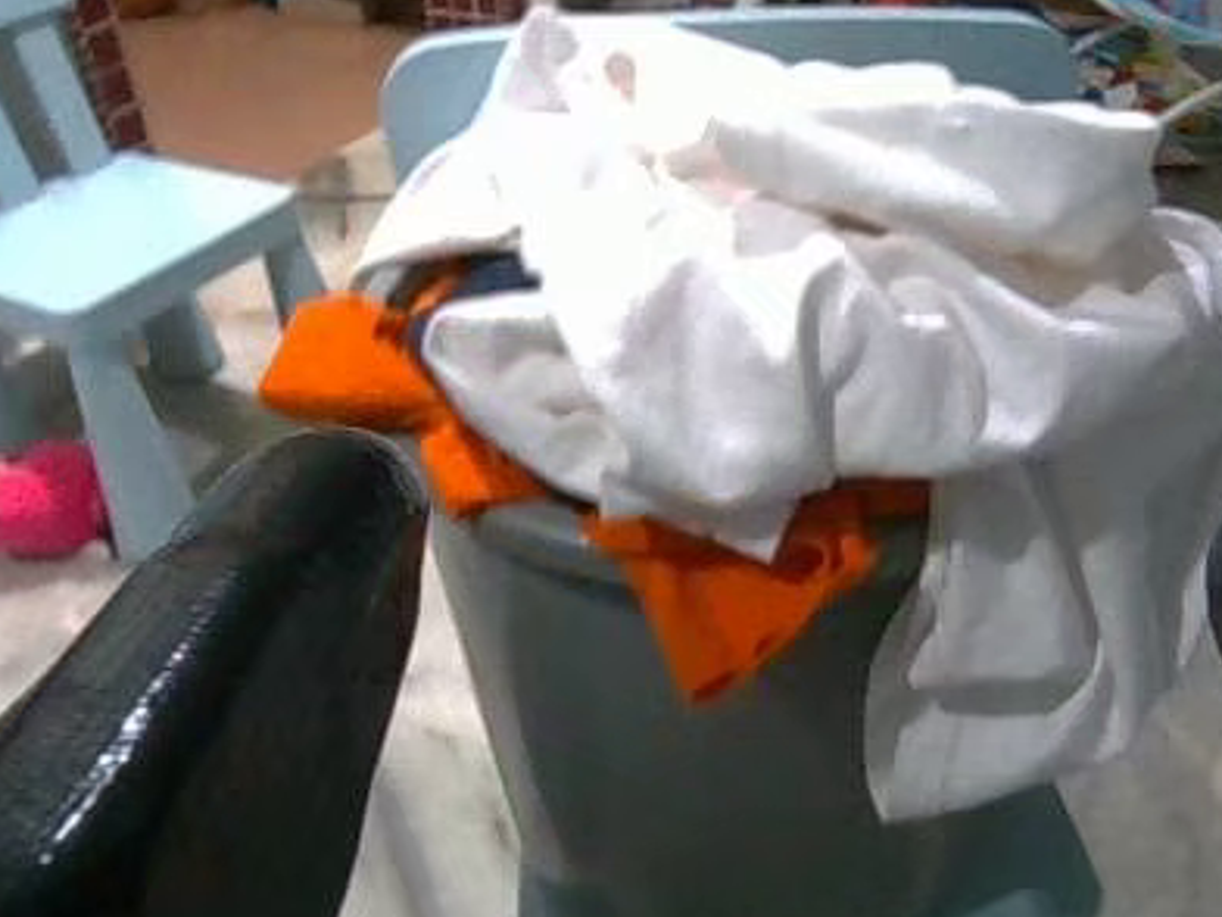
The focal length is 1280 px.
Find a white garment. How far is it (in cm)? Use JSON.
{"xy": [818, 276], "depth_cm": 32.6}
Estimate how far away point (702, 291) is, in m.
0.333
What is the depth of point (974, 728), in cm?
41.1
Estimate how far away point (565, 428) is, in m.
0.376
